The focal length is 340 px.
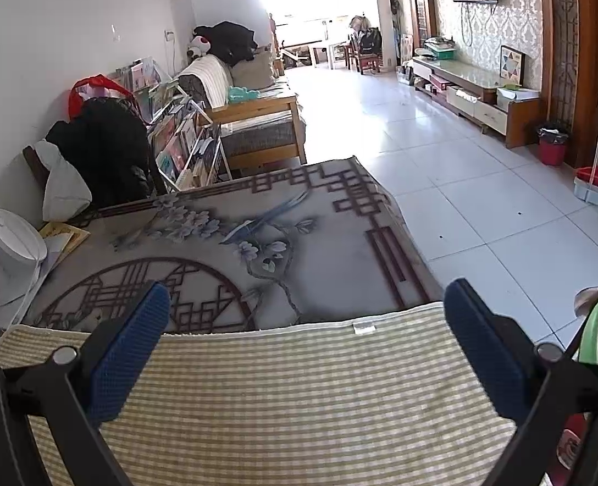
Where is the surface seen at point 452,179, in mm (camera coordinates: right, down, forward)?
(970, -375, 1955)

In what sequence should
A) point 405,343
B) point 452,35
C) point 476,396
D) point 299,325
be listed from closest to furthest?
point 476,396 → point 405,343 → point 299,325 → point 452,35

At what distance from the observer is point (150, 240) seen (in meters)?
0.624

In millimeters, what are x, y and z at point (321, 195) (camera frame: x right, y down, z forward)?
(44, -91, 649)

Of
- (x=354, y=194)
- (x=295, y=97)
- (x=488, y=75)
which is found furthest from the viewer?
(x=488, y=75)

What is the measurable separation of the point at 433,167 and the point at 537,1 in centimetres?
156.2

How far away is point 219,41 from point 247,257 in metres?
3.154

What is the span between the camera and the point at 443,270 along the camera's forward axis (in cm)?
139.7

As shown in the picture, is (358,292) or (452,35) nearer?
(358,292)

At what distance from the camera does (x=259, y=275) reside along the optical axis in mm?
504

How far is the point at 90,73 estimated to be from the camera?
1.080 m

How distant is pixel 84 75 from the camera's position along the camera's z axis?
3.394ft

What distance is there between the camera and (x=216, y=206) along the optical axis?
2.247ft

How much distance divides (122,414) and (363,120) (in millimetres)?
3092

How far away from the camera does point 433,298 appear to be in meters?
0.408

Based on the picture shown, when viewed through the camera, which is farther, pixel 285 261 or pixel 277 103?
pixel 277 103

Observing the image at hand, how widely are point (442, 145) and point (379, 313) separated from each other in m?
2.324

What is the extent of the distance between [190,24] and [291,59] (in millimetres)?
2756

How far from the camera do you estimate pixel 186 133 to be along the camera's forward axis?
1.558 m

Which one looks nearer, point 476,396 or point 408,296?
point 476,396

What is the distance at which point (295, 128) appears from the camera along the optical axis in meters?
2.022

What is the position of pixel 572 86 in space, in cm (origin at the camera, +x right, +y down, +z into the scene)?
(184.3, -94.9, 151.6)

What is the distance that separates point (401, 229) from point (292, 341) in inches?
10.33
